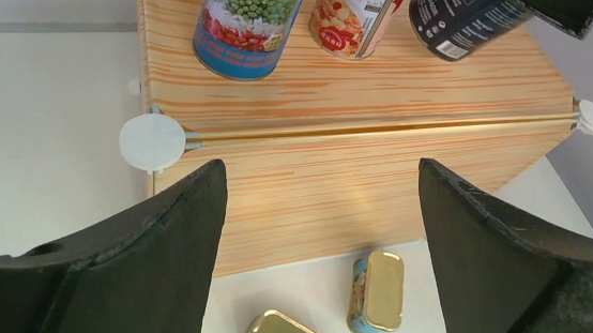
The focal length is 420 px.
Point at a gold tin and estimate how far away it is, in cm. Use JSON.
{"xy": [375, 314], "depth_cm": 49.7}
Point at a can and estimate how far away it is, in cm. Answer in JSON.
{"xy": [456, 16], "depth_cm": 32.1}
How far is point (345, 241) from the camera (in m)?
0.53
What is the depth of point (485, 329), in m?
0.09
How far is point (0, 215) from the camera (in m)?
0.48
